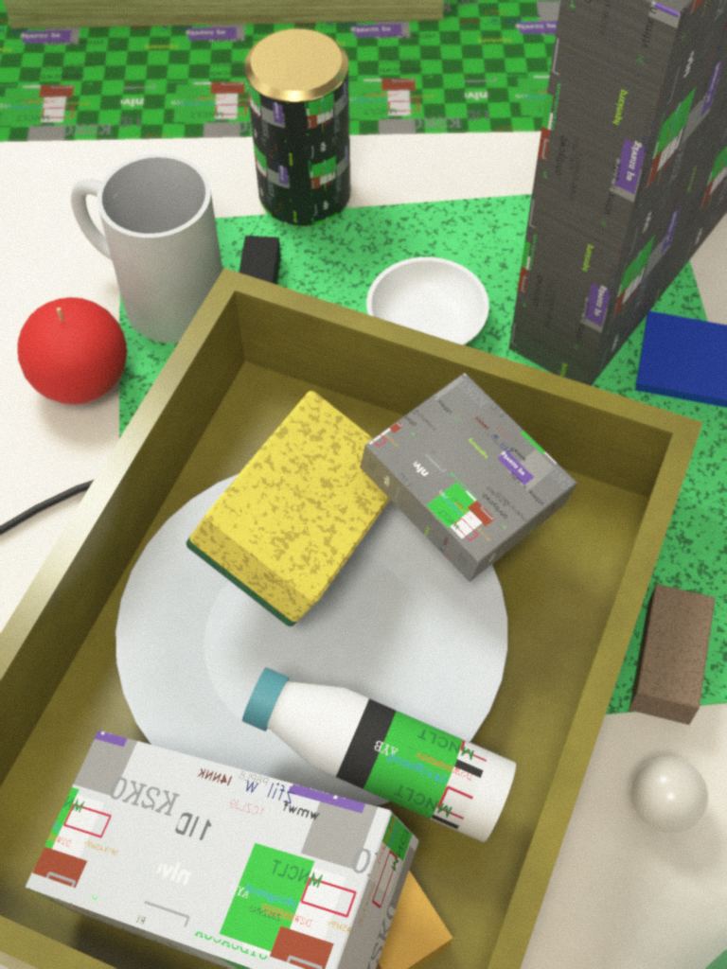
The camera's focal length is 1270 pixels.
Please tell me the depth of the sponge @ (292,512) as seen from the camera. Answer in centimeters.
68.0
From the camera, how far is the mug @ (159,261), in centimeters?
77.6
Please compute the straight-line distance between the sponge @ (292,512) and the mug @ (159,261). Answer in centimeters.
19.9
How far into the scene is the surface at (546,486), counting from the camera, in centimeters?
69.1
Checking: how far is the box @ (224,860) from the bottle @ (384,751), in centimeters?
9.4
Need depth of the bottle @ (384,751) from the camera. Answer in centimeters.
62.4
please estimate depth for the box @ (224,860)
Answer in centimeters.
58.3
